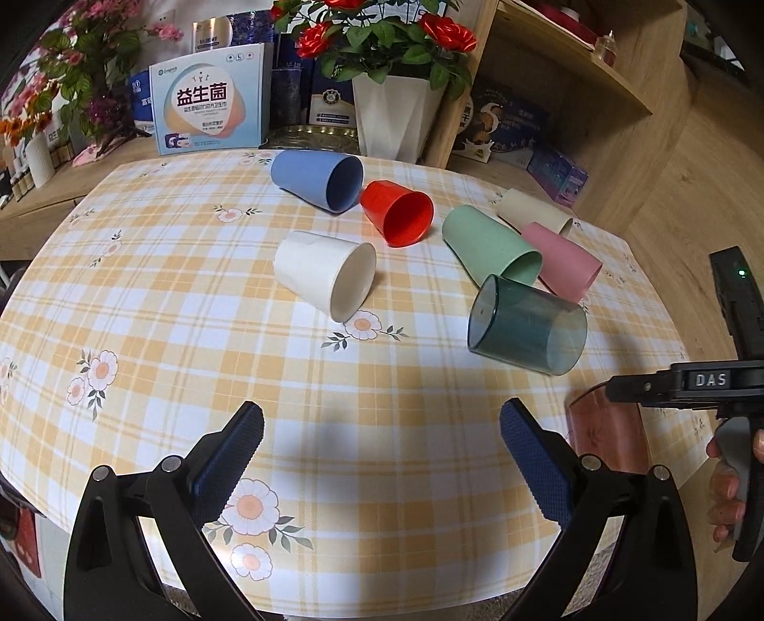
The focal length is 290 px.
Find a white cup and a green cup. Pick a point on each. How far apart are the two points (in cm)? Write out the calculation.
White cup: at (330, 273), depth ≈ 19.6 cm
Green cup: at (486, 246), depth ≈ 26.0 cm
Difference in the image plane ≈ 14.0 cm
Depth difference = 26.0 - 19.6 = 6.4 cm
Total distance = √(difference in the image plane² + depth difference²) = √(14.0² + 6.4²) = 15.4 cm
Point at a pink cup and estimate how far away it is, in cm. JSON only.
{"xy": [568, 268], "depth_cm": 28.2}
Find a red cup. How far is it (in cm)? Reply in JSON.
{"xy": [401, 214], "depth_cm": 32.1}
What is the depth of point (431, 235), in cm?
34.1
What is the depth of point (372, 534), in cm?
14.6
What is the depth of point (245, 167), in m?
0.385
